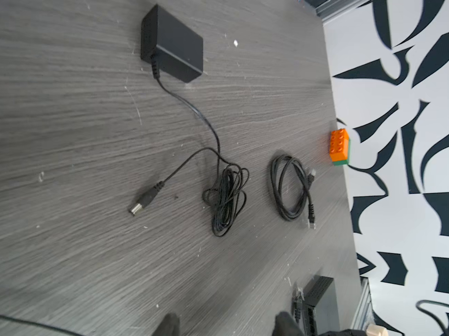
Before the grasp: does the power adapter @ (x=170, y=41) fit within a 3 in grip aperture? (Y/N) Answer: Y.
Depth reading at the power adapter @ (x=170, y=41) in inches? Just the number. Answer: 7.5
